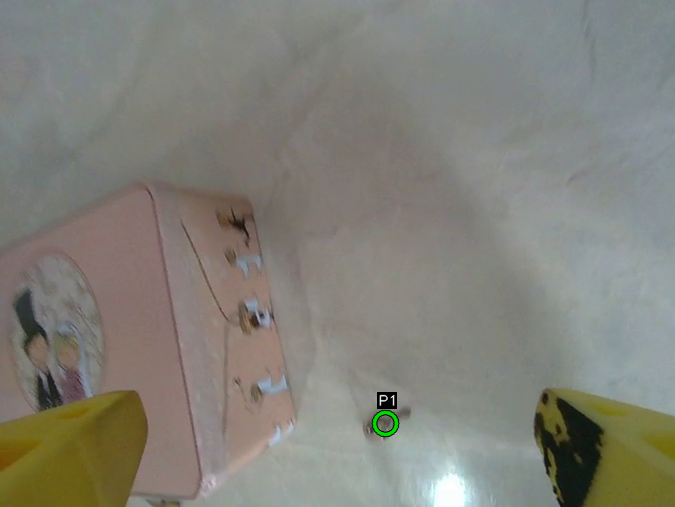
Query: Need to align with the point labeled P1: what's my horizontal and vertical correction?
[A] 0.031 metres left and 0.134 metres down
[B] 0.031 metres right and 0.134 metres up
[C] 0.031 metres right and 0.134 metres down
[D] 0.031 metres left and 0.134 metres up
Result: C
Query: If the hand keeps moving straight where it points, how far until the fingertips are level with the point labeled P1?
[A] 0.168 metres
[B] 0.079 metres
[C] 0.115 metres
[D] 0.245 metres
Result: C
